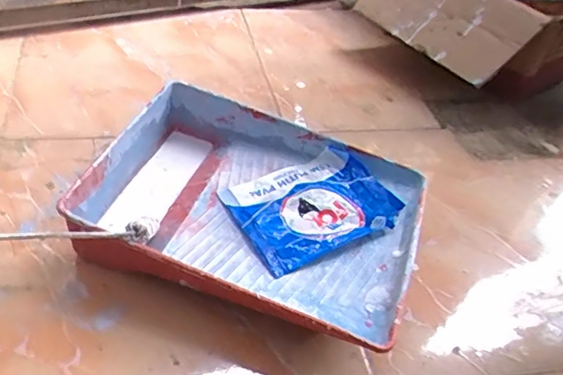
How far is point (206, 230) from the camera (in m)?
0.586
